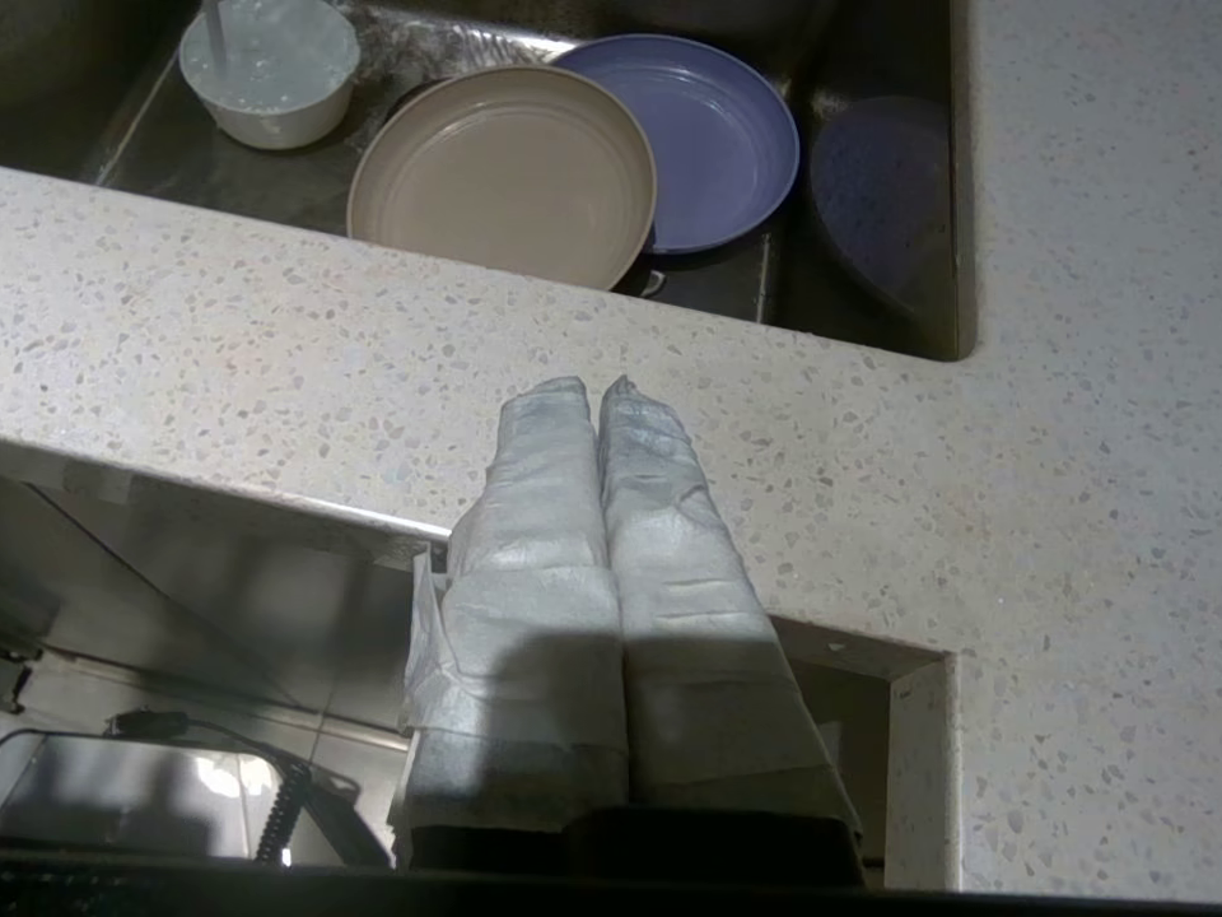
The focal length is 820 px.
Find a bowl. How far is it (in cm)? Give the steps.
Position in the image: (271, 65)
Opposite edges: (182, 75), (354, 75)
Size in the image = 354 - 182 = 172 px
Actual size ~ 11.2 cm
Distance = focal length * actual size / size in the image = 820 * 11.2 / 172 = 53.4 cm
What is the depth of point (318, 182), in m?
0.55
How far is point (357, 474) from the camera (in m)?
0.24
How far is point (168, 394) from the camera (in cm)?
24.8
